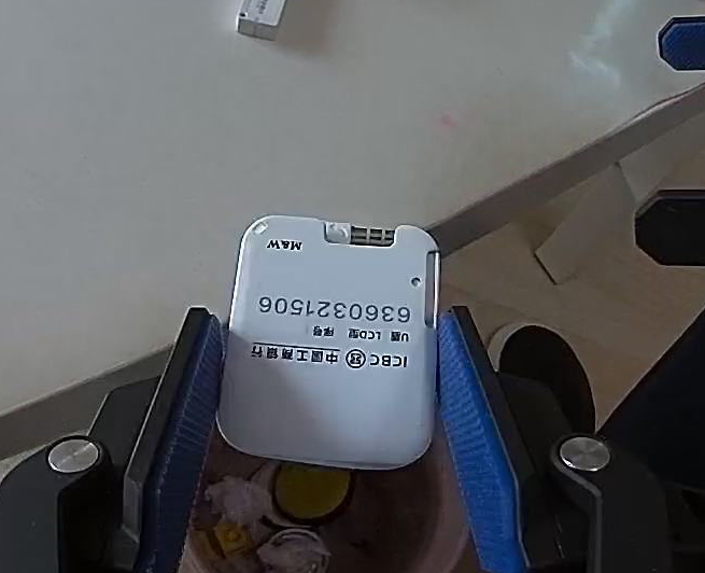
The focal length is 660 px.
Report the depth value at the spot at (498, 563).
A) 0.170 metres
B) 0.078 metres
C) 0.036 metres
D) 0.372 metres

B)

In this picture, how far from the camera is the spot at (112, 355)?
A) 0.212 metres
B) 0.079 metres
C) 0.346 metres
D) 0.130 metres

A)

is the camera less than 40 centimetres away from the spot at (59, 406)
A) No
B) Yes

B)

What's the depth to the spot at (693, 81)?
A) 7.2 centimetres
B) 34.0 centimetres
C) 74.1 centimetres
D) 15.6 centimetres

B)

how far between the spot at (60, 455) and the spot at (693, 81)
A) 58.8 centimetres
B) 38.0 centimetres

B)

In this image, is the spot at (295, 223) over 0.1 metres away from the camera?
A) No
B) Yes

B)

